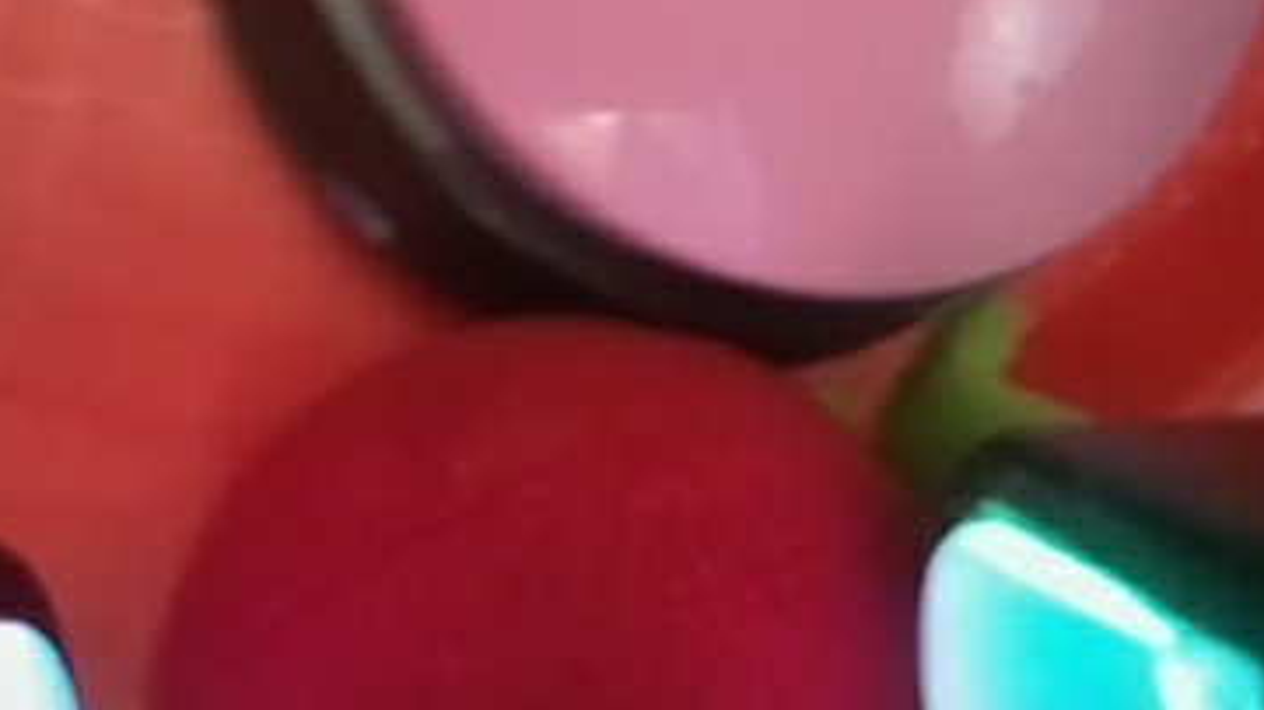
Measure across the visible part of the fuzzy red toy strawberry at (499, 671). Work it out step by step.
True size ≈ 4.7 cm
Edge pixels: (159, 671), (912, 671)
Size in pixels = 912 − 159 = 753 px
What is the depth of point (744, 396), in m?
0.074
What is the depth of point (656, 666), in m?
0.063
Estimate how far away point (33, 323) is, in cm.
9.4
